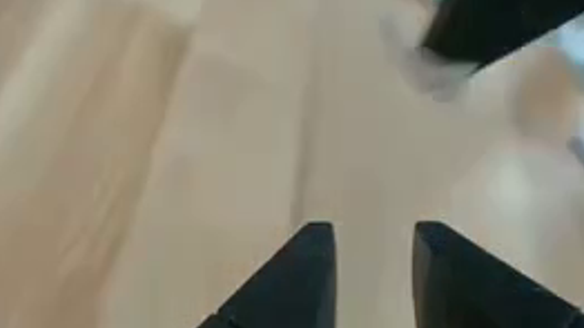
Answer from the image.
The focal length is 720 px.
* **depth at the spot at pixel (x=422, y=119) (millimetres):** 275
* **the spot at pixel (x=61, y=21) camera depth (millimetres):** 227
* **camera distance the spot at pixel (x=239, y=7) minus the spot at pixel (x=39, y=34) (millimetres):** 50
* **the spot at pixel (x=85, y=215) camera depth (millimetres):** 188
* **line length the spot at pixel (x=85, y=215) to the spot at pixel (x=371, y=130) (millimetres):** 110
